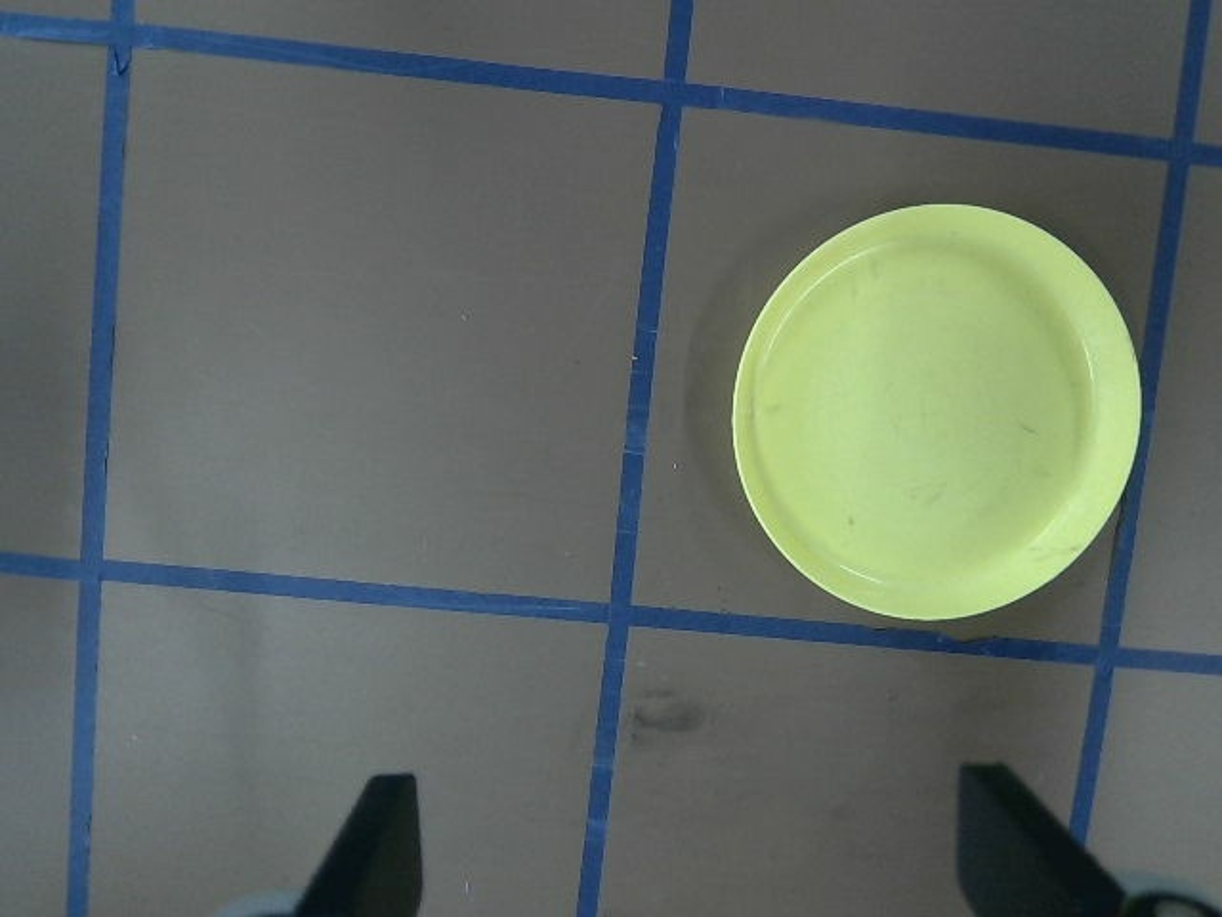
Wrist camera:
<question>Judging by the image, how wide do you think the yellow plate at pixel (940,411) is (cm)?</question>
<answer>18.4 cm</answer>
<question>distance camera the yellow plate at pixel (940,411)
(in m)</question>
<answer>0.404 m</answer>
